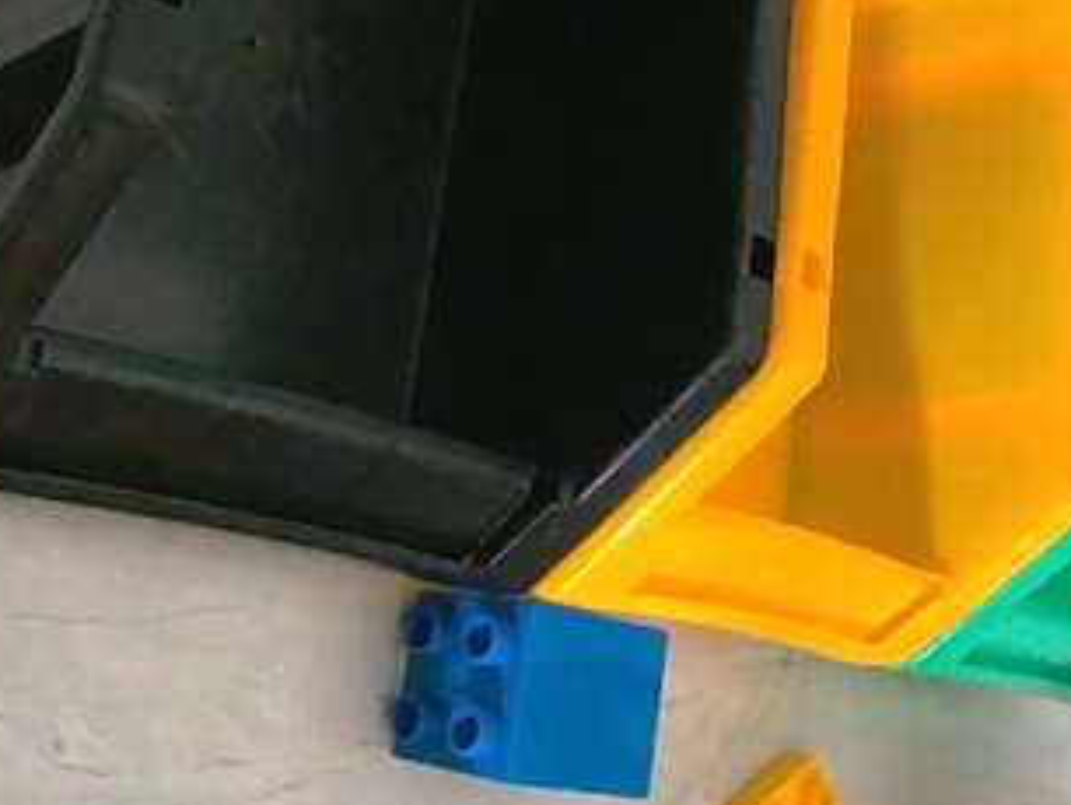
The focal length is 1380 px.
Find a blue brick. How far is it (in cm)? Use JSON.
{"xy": [530, 691], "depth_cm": 24.2}
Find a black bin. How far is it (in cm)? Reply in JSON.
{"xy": [404, 29], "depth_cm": 27.7}
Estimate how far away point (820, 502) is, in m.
0.336
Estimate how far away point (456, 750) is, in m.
0.240
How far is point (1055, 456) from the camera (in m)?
0.299
